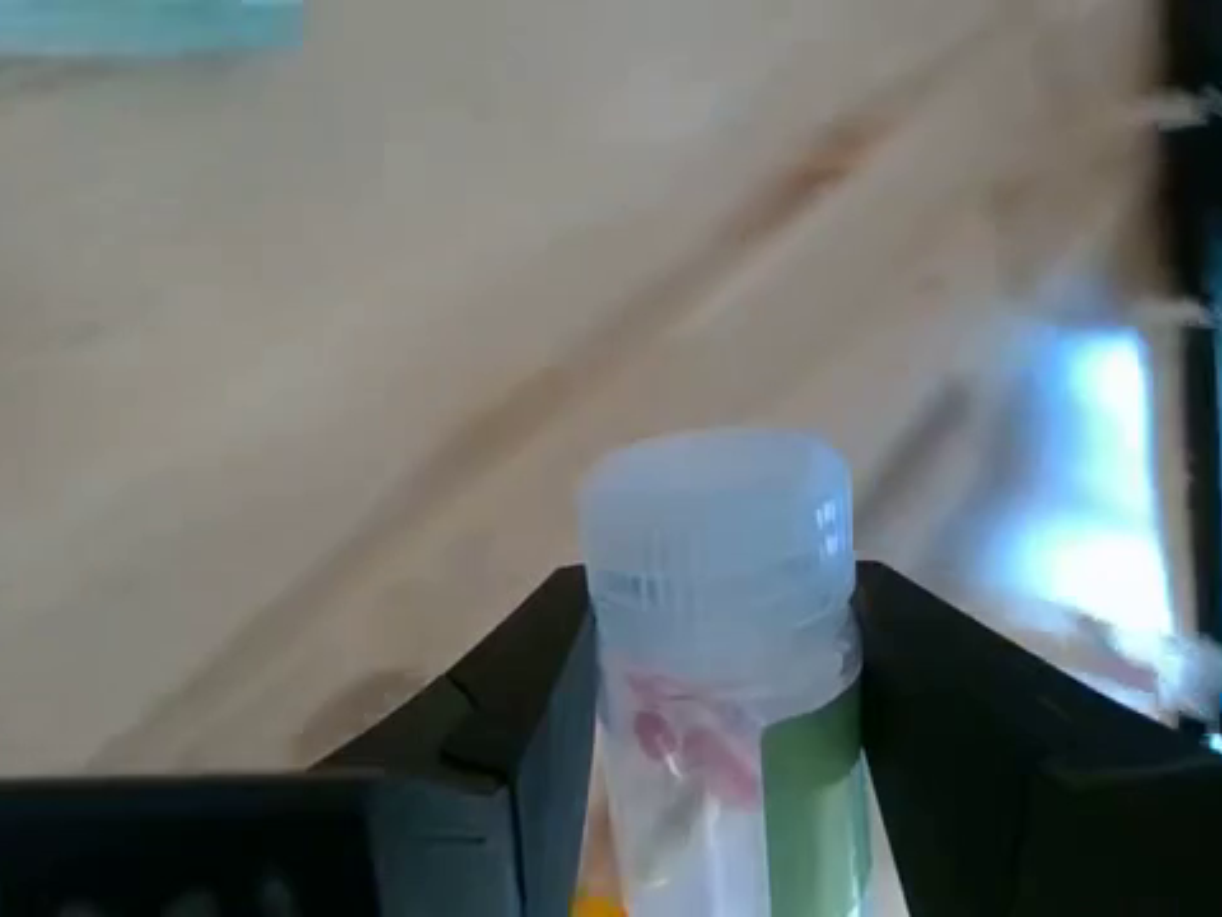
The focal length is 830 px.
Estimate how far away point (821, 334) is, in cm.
23.2
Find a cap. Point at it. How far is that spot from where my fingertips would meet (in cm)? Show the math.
Where the fingertips would meet: pixel (727, 602), depth ≈ 10.9 cm
Cap: pixel (719, 536), depth ≈ 8.1 cm
Ahead = object depth − fingertip depth = 8.1 − 10.9 = -2.8 cm
Right of the fingertips ≈ -0.4 cm
Down from the fingertips ≈ -1.1 cm
Total distance = √(ahead² + right² + down²) = √((-2.8)² + (-0.4)² + (-1.1)²) = 3.0 cm
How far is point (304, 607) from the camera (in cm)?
14.1
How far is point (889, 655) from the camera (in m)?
0.083
